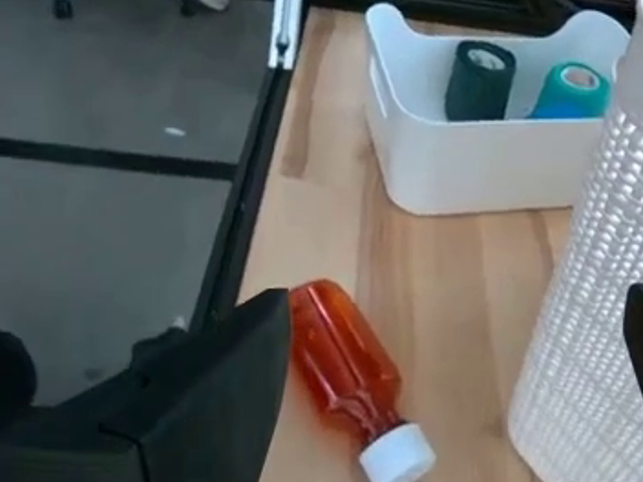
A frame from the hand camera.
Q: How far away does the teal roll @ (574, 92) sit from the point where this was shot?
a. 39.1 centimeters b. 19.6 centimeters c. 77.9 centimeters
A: a. 39.1 centimeters
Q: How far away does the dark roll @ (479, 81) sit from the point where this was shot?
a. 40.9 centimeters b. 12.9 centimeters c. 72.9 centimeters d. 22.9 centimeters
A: a. 40.9 centimeters
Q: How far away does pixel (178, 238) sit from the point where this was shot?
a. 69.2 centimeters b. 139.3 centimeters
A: b. 139.3 centimeters
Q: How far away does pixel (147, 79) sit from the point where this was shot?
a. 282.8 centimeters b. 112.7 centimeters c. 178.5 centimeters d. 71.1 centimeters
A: c. 178.5 centimeters
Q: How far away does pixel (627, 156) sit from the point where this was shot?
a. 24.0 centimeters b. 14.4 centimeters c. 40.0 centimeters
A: b. 14.4 centimeters
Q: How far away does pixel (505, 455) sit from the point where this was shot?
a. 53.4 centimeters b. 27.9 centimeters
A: b. 27.9 centimeters
